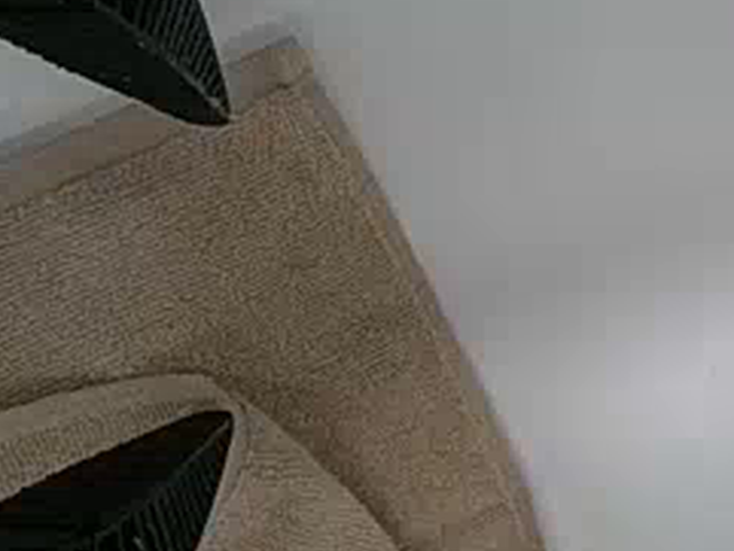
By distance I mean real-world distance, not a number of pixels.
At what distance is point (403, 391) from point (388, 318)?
0.03m

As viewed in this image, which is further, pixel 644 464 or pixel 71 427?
pixel 644 464

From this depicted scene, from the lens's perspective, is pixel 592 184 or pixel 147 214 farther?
pixel 592 184

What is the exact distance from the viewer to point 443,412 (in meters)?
0.26

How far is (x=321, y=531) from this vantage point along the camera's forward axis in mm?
254

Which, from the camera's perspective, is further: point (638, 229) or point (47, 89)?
point (638, 229)

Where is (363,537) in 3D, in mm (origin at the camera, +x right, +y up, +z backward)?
(0, -101, -259)

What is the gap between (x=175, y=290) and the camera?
0.771 ft

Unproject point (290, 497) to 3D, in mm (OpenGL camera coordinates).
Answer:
(-26, -81, -249)

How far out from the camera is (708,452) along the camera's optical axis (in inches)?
12.15

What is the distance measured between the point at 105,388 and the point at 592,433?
0.652 ft

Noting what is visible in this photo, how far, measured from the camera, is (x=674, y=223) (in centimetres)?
27.6

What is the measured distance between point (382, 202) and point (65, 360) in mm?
115

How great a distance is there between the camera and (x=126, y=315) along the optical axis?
23.3cm

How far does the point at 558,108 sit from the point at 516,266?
6.6 cm

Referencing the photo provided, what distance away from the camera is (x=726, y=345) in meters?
0.30

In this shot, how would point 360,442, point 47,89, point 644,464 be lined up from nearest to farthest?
point 47,89 < point 360,442 < point 644,464

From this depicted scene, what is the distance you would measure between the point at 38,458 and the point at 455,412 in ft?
0.47

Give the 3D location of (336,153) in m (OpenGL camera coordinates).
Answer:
(-0.010, 0.044, -0.241)

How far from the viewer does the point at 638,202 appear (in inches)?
10.63

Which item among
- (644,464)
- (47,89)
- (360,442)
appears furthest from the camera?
(644,464)

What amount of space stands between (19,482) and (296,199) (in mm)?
128

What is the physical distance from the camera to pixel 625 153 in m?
0.26
